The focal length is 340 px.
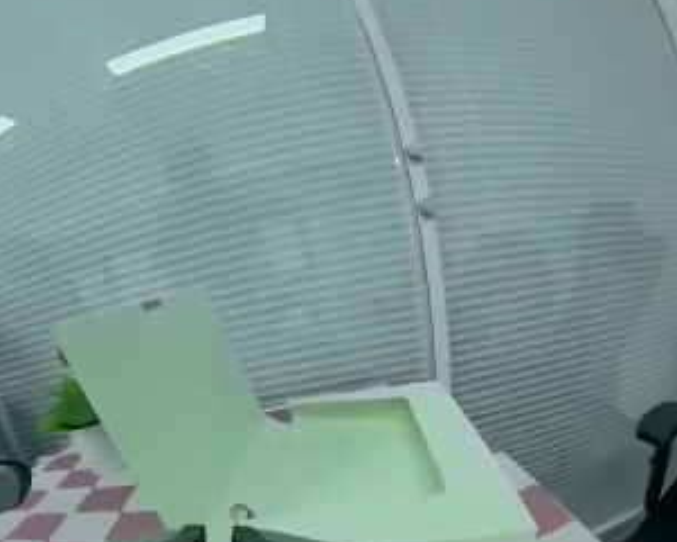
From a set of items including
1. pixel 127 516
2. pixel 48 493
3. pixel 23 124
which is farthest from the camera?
pixel 23 124

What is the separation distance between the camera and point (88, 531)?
262 mm

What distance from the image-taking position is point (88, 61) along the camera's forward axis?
0.595 metres

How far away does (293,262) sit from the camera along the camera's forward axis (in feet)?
2.260

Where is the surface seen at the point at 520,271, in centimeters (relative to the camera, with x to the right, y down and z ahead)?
(39.9, -1.2, 77.3)

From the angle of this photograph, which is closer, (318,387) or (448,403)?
(448,403)

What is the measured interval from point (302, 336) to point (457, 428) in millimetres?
383

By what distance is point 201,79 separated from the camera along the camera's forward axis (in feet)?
2.138

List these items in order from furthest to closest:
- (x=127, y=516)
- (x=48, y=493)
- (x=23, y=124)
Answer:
1. (x=23, y=124)
2. (x=48, y=493)
3. (x=127, y=516)

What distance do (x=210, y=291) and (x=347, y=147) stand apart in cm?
39.8

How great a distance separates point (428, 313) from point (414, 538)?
1.781 ft

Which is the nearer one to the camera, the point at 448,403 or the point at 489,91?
the point at 448,403

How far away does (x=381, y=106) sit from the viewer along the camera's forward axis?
0.724m

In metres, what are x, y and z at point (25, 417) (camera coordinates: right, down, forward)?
(-0.761, 0.336, 0.547)

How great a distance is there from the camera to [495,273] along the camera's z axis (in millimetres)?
760

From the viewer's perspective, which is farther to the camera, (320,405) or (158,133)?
(158,133)

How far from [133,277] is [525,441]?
99.6cm

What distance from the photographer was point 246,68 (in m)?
0.671

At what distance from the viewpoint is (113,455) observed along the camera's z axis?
413 mm

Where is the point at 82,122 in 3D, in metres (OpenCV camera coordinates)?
(-0.510, -0.358, 0.594)

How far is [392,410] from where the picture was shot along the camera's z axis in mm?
516

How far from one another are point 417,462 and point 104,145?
2.649 feet

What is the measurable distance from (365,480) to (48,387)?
740 mm
